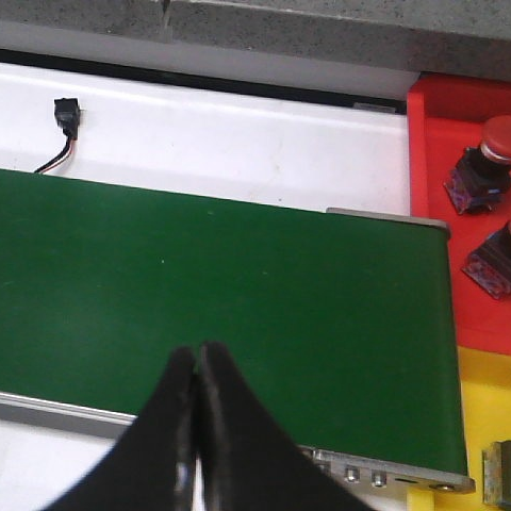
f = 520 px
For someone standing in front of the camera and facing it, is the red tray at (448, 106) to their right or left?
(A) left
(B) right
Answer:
A
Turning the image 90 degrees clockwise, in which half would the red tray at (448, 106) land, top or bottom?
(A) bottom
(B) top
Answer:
A
